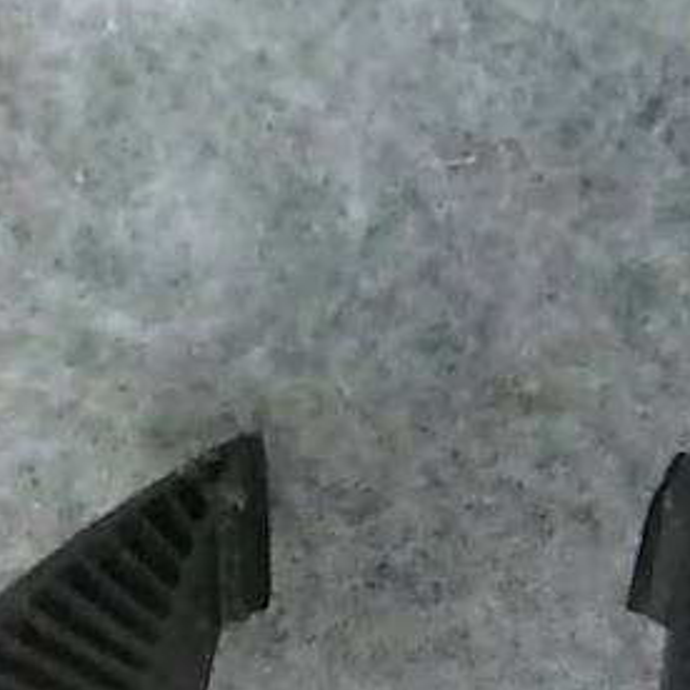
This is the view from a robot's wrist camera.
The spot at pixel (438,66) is 0.0 cm above the table.
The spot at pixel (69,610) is 2.9 cm above the table.
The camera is 12.0 cm above the table.
